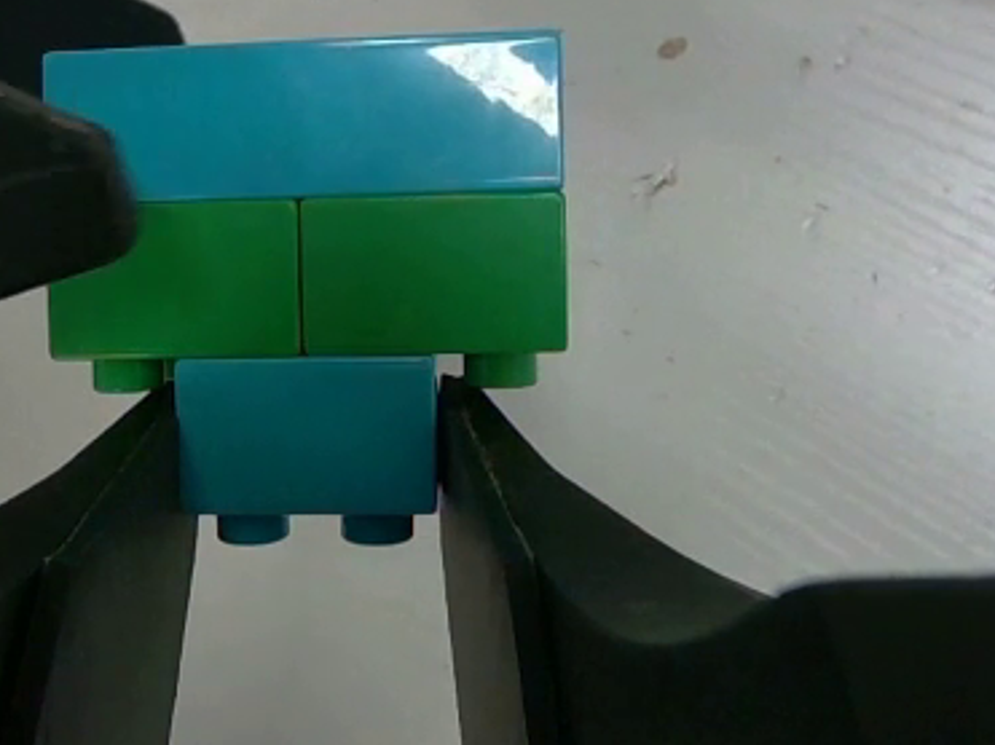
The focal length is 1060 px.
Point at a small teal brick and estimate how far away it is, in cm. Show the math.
Location: (307, 440)
Opposite edges: (305, 360), (305, 513)
Size in the image = 513 - 360 = 153 px
True size ~ 1.9 cm
Distance = focal length * true size / size in the image = 1060 * 1.9 / 153 = 13.2 cm
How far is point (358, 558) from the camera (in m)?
0.223
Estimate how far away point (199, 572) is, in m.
0.237
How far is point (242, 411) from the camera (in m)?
0.129
